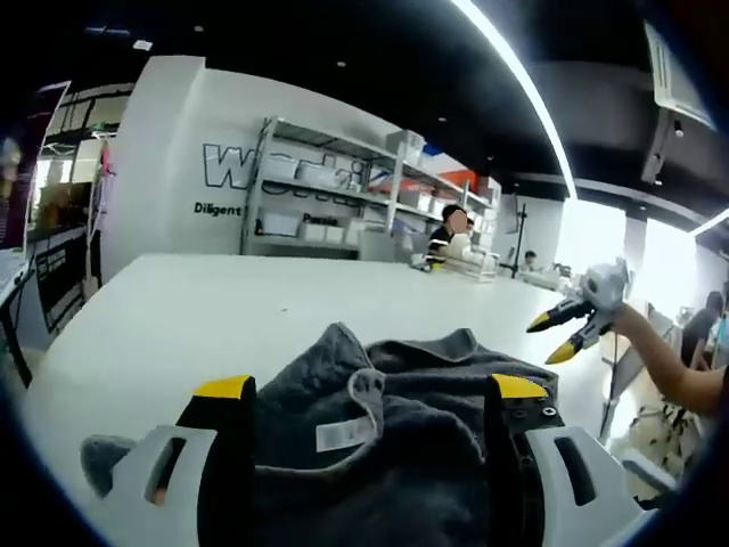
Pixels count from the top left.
- direct distance the spot at pixel (406, 194)–the bunched towel seen at (399, 445): 10.9 ft.
- more distant of the spot at pixel (562, 383) / the bunched towel seen at (399, 445): The spot at pixel (562, 383).
- measured depth of the white label seen at (342, 433): 0.6 ft.
- sensor-to-spot at pixel (317, 203) distance: 9.3 ft.
- the spot at pixel (292, 162)–the white label seen at (342, 433) distance: 8.2 ft.
- the spot at pixel (422, 399) distance from viewpoint: 0.9 ft.
- which farther the spot at pixel (235, 220) vs the spot at pixel (406, 194): The spot at pixel (406, 194).
- 3D dist the spot at pixel (231, 211) to the spot at pixel (317, 203): 3.4 ft.
